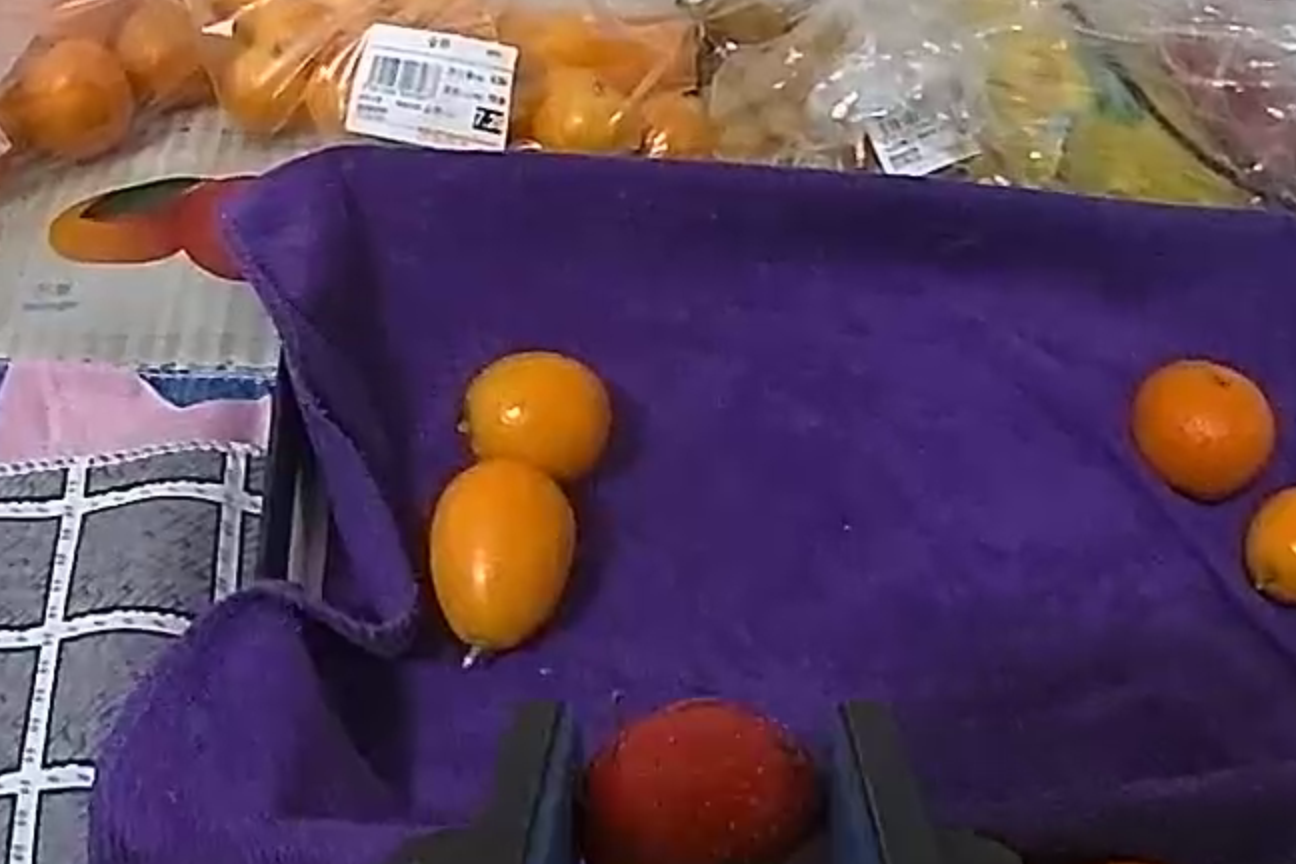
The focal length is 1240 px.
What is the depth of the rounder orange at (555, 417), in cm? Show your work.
True size: about 3.5 cm
Opposite edges: (466, 392), (610, 433)
Size in the image = sqrt((610 - 466)^2 + (433 - 392)^2) = 150 px
Depth = focal length * true size / size in the image = 1240 * 3.5 / 150 = 28.9 cm
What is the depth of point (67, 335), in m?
0.312
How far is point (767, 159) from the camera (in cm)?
38.6
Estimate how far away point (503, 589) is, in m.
0.254
